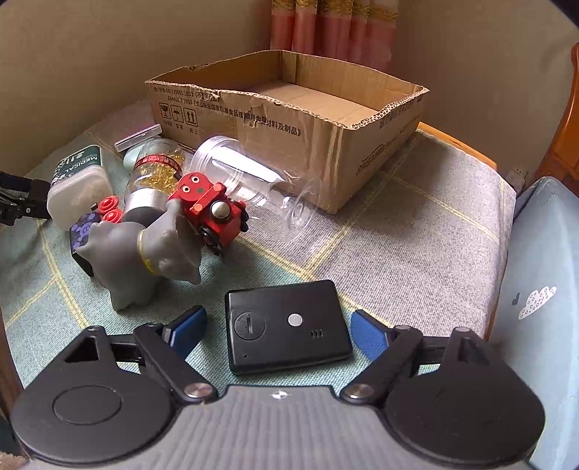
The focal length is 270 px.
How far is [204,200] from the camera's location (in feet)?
0.48

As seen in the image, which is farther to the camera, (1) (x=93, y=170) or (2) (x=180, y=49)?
(2) (x=180, y=49)

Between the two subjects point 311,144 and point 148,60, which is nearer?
point 311,144

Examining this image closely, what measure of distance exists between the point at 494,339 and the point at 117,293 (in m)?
0.79

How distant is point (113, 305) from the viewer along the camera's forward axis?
0.14m

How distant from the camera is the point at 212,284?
16.8 centimetres

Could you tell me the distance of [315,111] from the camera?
1.067 feet

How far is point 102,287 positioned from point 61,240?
3.29 inches

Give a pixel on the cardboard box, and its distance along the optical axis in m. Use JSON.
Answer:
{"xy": [289, 119], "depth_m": 0.174}

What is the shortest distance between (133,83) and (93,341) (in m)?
0.50

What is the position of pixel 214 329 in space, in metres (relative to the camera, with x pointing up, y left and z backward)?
(-0.053, 0.042, -0.142)

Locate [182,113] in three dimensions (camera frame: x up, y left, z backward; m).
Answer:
(0.123, 0.105, -0.238)

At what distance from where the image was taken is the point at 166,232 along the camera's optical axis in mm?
126

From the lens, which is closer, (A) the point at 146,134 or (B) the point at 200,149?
(B) the point at 200,149

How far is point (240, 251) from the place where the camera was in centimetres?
18.7

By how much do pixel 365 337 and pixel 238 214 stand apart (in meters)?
0.09

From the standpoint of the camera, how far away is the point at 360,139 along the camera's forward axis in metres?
0.17

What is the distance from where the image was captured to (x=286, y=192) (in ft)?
0.72
